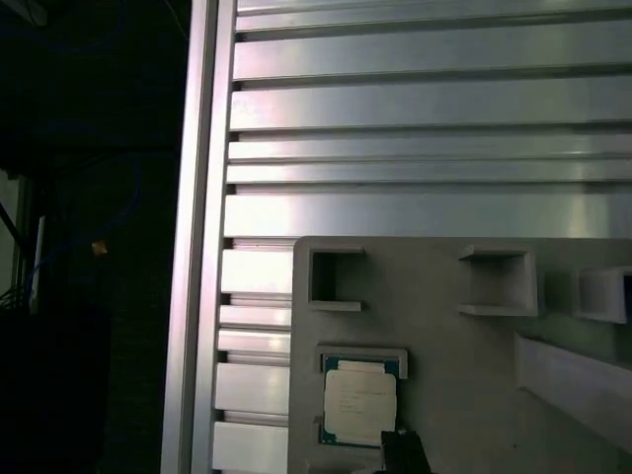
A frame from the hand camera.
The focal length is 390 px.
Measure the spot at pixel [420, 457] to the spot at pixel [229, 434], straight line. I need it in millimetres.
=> 189 mm.
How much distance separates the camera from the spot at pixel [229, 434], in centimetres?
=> 26.2 cm.
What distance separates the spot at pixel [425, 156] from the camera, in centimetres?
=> 26.6 cm.
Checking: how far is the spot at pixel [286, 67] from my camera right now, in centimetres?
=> 28.3 cm.
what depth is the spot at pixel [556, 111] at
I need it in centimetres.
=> 25.7 cm.
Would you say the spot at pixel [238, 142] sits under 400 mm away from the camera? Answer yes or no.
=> Yes.
